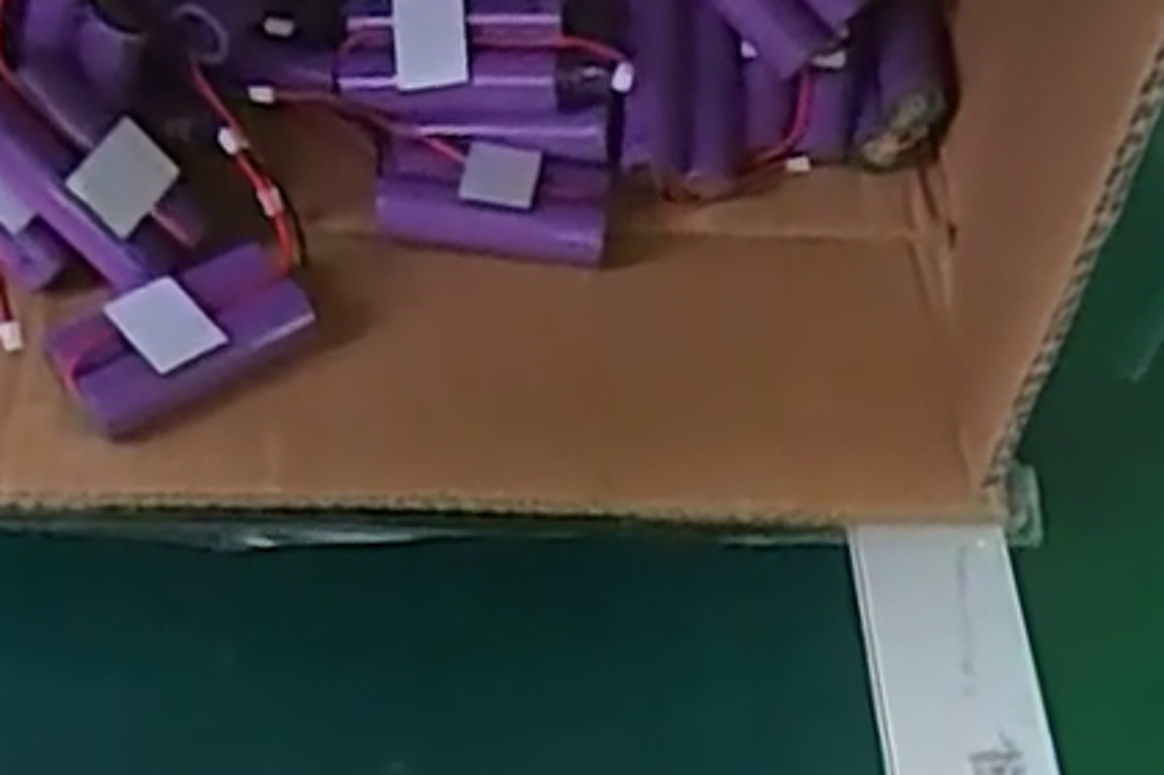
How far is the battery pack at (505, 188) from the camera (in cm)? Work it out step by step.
Edge pixels: (374, 181), (609, 215)
True size ≈ 6.9 cm
Size in pixels = √((609 - 374)² + (215 - 181)²) = 237 px
Focal length ≈ 1640 px
Depth = focal length · true size / size in pixels = 1640 · 6.9 / 237 = 47.7 cm
